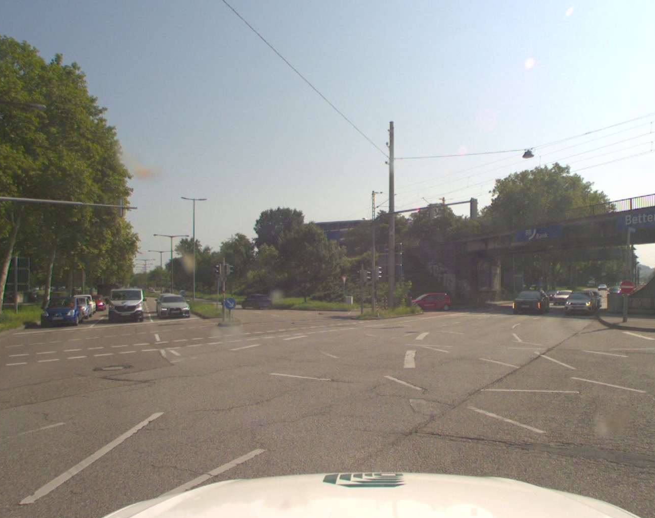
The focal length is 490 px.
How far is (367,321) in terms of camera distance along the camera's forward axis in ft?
90.5

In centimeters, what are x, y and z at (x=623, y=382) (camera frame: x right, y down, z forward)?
(515, 211, 806)

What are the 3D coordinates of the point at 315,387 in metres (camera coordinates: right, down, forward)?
(-0.19, 2.20, 8.40)

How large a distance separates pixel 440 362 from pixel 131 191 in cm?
2427

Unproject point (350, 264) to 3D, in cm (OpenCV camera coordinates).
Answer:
(345, 84, 6740)

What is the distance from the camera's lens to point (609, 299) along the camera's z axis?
91.3 ft

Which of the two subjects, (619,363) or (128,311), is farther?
(128,311)

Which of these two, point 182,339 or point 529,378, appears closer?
point 529,378

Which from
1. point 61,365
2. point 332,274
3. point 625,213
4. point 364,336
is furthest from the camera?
point 332,274

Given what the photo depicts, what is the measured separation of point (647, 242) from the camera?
38192 mm

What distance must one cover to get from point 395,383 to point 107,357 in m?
9.10

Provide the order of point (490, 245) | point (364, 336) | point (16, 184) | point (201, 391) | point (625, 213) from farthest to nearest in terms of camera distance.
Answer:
point (490, 245), point (625, 213), point (16, 184), point (364, 336), point (201, 391)

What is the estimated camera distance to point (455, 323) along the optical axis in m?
24.4

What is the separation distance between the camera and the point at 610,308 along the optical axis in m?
27.8

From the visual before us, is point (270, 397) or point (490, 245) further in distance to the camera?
point (490, 245)

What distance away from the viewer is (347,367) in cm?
1063

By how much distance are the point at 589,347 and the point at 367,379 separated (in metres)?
8.10

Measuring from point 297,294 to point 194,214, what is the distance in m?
19.6

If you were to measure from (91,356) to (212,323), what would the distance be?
12738mm

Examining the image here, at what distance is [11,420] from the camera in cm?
683

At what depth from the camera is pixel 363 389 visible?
26.4 ft

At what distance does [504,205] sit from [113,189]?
57563 millimetres

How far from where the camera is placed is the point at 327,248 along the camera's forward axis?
50918 mm
